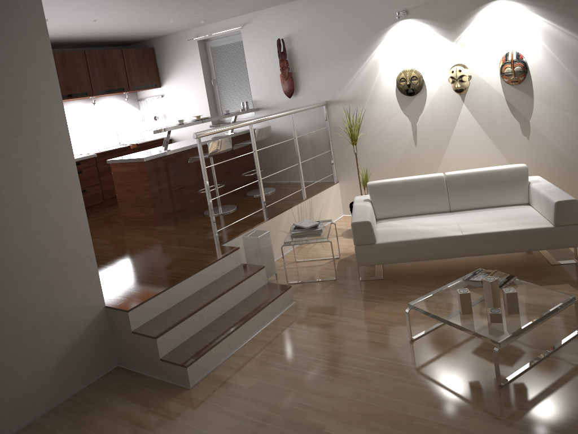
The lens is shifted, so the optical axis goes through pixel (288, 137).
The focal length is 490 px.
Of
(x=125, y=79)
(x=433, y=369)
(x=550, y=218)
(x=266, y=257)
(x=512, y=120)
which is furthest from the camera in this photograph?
(x=125, y=79)

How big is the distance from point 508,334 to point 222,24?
5442mm

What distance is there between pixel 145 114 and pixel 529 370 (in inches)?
265

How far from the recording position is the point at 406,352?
10.4 feet

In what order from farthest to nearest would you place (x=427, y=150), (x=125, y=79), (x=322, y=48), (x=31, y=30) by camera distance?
1. (x=125, y=79)
2. (x=322, y=48)
3. (x=427, y=150)
4. (x=31, y=30)

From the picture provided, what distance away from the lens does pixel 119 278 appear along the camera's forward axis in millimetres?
4050

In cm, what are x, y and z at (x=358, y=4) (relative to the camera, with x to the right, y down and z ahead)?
(81, -155, 578)

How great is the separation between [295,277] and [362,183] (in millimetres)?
1441

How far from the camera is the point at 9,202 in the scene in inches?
120

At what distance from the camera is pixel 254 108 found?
22.3ft

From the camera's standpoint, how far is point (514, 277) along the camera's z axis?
333 centimetres

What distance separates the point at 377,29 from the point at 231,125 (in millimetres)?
2154

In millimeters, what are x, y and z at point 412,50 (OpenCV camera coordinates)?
(1382, -972, 5513)

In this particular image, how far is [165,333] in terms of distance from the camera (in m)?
3.33

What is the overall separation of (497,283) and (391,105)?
302 centimetres

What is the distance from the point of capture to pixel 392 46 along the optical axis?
222 inches

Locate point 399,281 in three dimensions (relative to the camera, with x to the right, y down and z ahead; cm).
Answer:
(95, 122, 421)

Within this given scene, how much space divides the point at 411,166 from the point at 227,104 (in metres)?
2.97

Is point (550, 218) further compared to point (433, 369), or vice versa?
point (550, 218)

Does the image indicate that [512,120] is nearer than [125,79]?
Yes

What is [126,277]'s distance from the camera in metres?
4.05

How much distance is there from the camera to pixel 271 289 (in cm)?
409

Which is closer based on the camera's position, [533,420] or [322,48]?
[533,420]
